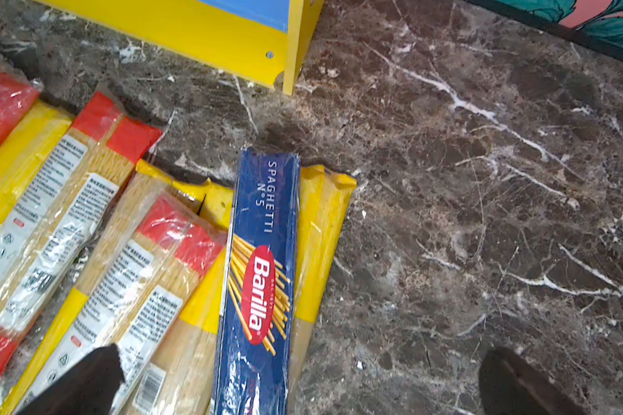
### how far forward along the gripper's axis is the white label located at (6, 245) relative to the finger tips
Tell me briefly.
Around 9.1 inches to go.

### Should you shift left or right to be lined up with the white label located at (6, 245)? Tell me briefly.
Pretty sure it's left.

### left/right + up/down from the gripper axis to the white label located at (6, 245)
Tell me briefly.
The gripper should go 11.9 inches left and 6.1 inches down.

